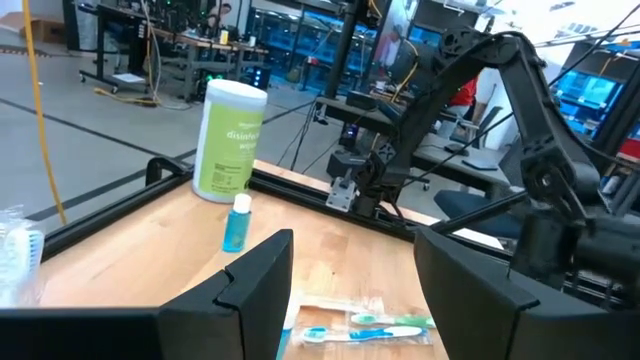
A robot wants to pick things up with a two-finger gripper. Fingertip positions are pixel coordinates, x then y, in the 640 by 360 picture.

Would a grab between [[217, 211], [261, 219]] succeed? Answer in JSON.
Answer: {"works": true}

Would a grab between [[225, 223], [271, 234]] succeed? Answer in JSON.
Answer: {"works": false, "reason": "misses"}

